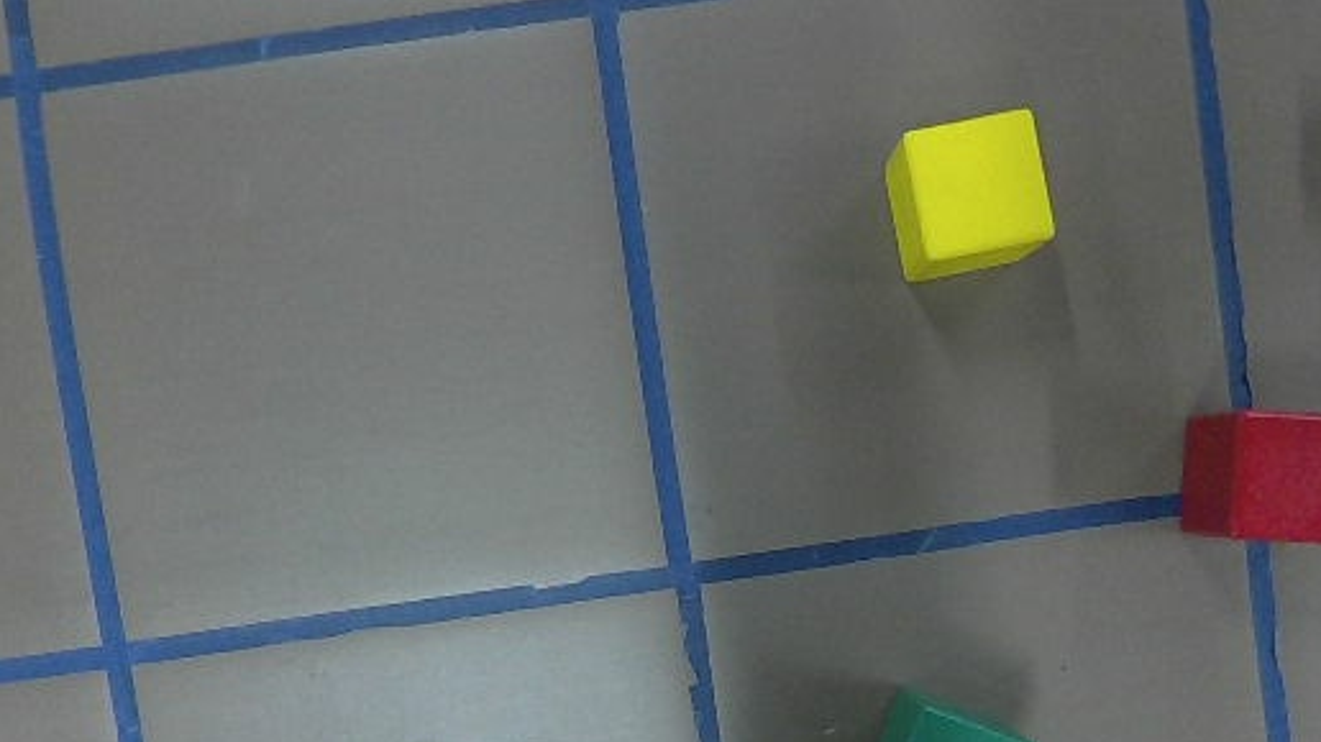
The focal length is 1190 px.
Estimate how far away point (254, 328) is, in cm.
49.2
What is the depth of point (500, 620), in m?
0.498
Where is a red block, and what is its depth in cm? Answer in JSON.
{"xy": [1273, 477], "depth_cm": 45.1}
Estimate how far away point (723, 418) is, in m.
0.496
